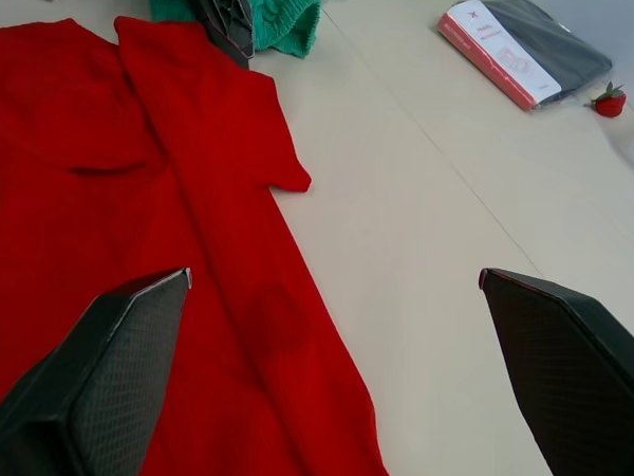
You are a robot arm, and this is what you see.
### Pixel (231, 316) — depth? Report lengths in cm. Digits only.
21.7

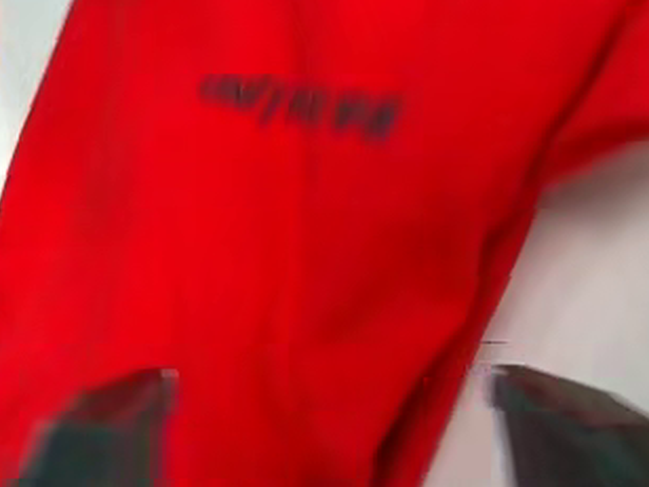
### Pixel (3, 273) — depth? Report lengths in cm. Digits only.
23.3

